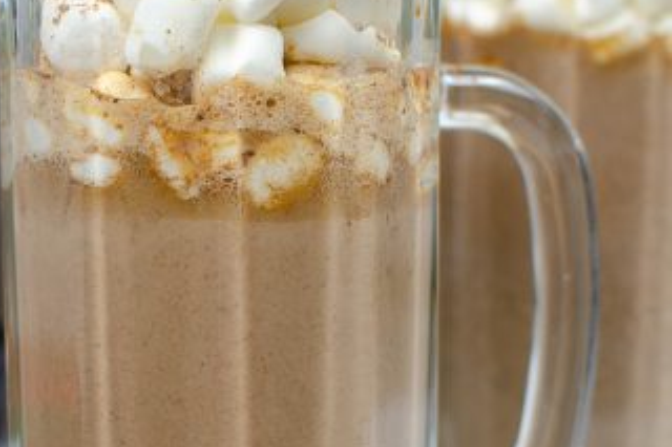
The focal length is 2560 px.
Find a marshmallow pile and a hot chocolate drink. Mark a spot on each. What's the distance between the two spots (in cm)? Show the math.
Marshmallow pile: pixel (229, 34), depth ≈ 44.5 cm
Hot chocolate drink: pixel (225, 301), depth ≈ 45.1 cm
Difference in the image plane ≈ 4.6 cm
Depth difference = 45.1 − 44.5 = 0.6 cm
Distance = √(difference in the image plane² + depth difference²) = √(4.6² + 0.6²) = 4.6 cm
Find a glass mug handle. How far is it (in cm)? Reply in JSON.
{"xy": [553, 305], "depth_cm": 51.4}
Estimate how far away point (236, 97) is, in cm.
44.3
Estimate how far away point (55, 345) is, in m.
0.471
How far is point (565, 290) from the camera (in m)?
0.512
